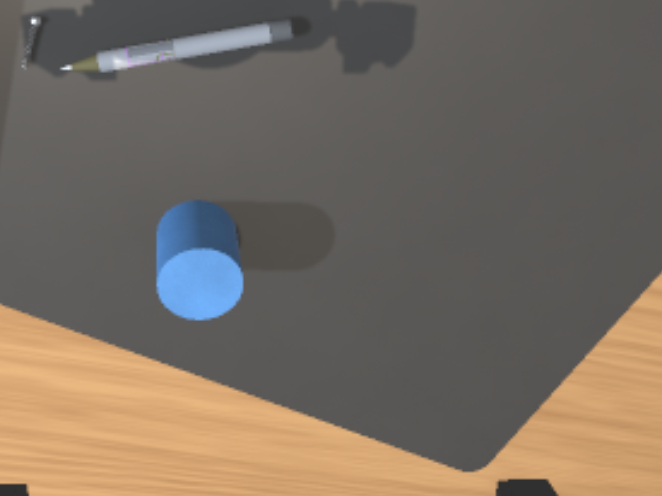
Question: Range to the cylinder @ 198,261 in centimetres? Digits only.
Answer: 46.3

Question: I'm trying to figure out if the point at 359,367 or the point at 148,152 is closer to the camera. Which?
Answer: point at 148,152

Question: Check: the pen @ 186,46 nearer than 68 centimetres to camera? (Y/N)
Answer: Y

